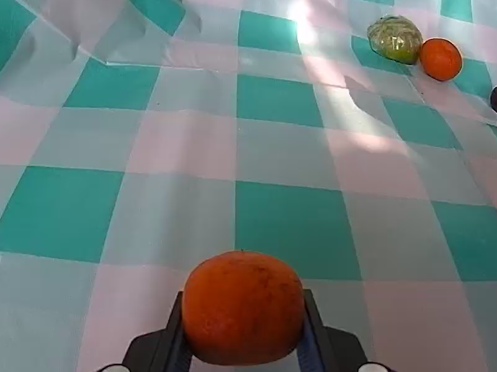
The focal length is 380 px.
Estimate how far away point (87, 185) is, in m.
0.176
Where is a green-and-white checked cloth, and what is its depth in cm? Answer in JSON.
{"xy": [25, 97], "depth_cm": 21.3}
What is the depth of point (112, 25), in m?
0.250
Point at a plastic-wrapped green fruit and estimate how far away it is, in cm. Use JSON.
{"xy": [394, 38], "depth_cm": 32.8}
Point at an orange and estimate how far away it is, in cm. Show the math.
Location: (242, 301)
Edges: (181, 308), (303, 308)
Size in the image = 303 - 181 = 122 px
Actual size ≈ 3.3 cm
Depth = focal length × actual size / size in the image = 380 × 3.3 / 122 = 10.3 cm
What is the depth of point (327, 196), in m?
0.194
